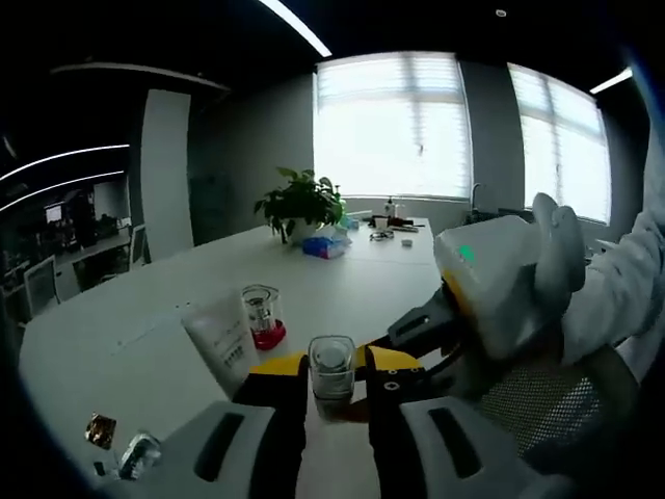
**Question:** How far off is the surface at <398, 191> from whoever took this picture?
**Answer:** 7.4 ft or so.

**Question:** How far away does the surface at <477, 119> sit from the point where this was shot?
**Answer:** Its depth is about 5.5 ft.

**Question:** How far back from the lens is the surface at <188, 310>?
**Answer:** Close to 1.4 ft.

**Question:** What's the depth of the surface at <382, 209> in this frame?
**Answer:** I'd say 7.6 ft.

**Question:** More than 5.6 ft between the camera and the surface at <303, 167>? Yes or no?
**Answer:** Yes.

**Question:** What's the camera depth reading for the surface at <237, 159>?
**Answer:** Looks like 9.1 ft.

